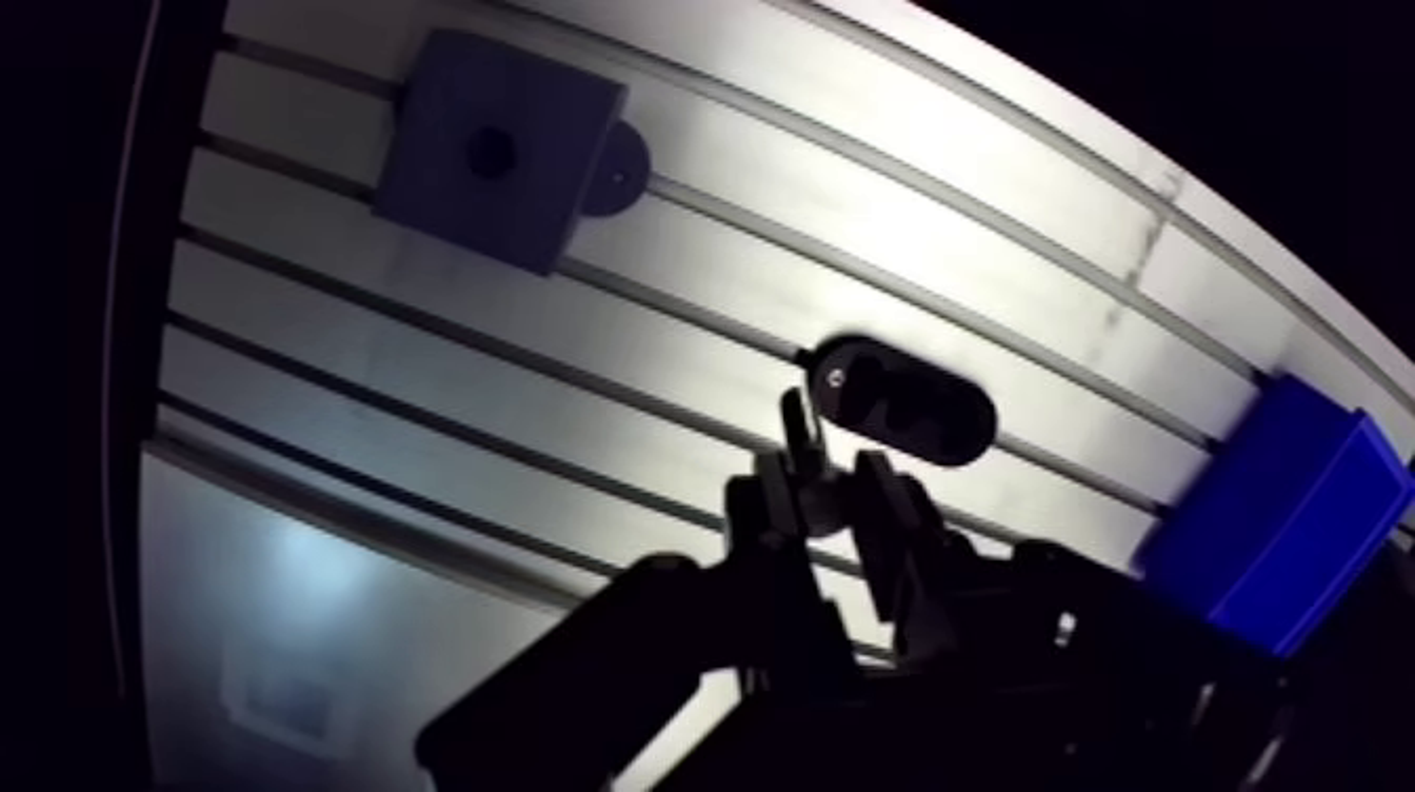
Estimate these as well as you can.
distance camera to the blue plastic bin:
33.7 cm
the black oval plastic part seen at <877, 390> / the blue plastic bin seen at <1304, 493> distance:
25.3 cm
